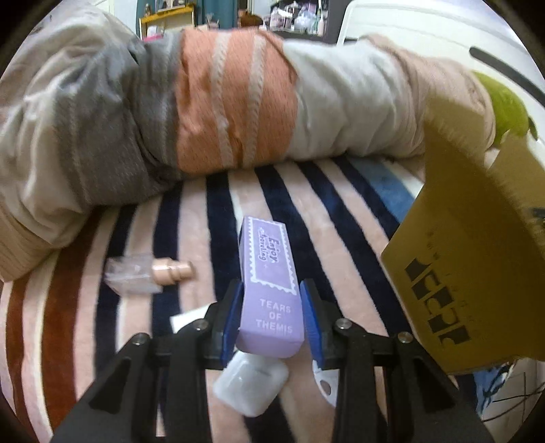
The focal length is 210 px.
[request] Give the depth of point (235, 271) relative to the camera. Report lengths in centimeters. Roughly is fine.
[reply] 19
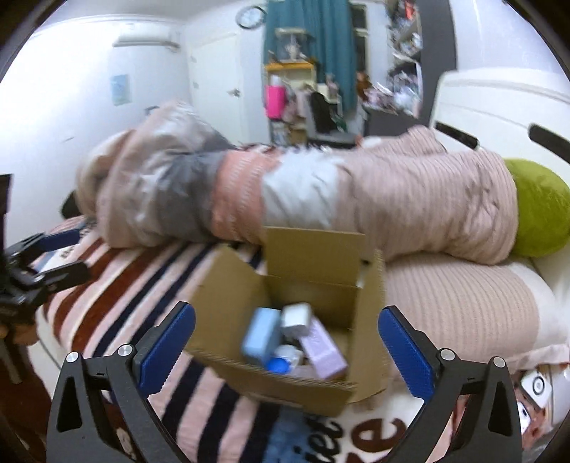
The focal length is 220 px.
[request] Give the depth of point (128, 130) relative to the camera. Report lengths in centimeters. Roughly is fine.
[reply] 52
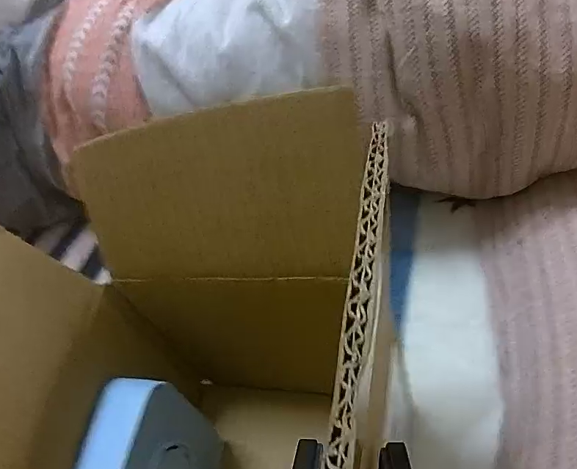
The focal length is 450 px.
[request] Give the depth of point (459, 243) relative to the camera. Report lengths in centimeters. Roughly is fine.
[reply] 31
